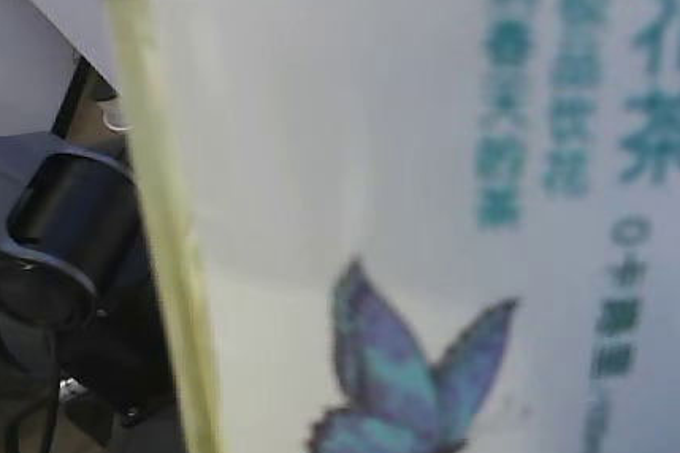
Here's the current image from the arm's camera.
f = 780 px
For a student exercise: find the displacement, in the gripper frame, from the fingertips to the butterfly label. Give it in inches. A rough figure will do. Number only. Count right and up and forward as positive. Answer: [0, 2, -2]
